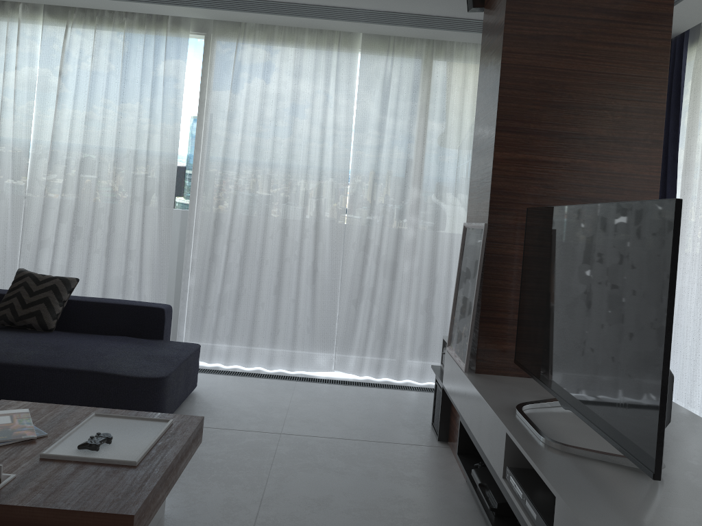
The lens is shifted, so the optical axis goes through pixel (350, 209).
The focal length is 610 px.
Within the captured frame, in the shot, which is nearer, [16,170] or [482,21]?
[482,21]

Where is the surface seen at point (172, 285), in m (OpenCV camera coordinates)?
(-1.37, 0.59, 4.64)

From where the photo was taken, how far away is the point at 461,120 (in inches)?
178

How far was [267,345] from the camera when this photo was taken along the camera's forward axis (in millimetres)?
4497

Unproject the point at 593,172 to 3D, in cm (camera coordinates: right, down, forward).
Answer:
(114, -17, 284)

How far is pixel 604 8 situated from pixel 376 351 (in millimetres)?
2788

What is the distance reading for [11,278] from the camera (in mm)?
4521

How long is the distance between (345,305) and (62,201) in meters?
2.25

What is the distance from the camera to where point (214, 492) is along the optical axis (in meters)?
2.49

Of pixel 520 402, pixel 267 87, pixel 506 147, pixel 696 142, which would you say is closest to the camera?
pixel 520 402

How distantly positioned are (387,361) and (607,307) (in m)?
2.84

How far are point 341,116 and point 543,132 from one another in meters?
1.99

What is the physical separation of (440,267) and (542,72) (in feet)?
6.64

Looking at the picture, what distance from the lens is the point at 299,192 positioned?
4541 millimetres

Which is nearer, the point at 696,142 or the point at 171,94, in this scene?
the point at 696,142

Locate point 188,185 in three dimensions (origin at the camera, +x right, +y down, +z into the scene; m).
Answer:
(-1.25, -0.18, 4.66)

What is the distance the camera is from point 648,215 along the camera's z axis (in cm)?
164

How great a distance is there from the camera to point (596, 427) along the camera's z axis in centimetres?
183

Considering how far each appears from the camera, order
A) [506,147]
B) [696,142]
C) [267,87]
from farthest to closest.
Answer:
[267,87] > [696,142] > [506,147]

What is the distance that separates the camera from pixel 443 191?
4.54 metres

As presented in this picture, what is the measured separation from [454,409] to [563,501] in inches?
66.9

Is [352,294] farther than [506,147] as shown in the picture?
Yes

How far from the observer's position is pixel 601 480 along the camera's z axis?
5.53ft
